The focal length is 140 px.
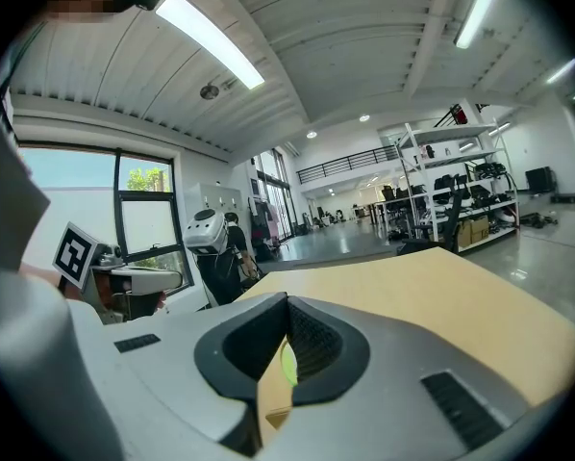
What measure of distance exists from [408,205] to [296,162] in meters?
3.847

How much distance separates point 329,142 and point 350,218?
2.701 meters

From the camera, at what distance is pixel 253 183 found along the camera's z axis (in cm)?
364.2

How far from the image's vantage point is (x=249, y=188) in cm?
346.5

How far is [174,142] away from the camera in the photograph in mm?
1694

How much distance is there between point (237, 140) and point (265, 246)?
7.368ft

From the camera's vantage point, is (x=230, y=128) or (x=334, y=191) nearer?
(x=230, y=128)

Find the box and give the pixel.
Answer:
(287, 364)

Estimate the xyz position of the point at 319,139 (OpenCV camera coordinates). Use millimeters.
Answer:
(1082, -3104, 4361)

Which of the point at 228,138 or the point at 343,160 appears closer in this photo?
the point at 228,138

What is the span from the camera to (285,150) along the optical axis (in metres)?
4.655

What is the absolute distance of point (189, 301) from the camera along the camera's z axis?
5.599 feet

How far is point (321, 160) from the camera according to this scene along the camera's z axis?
444.5 centimetres

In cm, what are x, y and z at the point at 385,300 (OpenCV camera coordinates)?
(30.7, 22.6, 38.5)

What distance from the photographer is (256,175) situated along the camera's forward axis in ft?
12.517

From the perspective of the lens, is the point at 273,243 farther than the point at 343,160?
No

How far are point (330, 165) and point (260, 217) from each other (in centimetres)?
297.6

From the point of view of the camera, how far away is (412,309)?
0.298 metres
